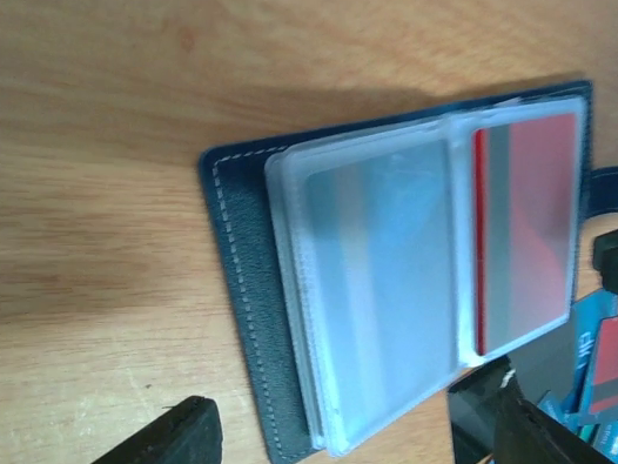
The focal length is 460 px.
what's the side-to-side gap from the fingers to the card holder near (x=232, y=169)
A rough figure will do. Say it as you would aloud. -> left thirty-two millimetres
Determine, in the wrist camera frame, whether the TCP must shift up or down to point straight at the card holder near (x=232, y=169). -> up
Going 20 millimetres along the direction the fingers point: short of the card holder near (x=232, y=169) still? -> yes
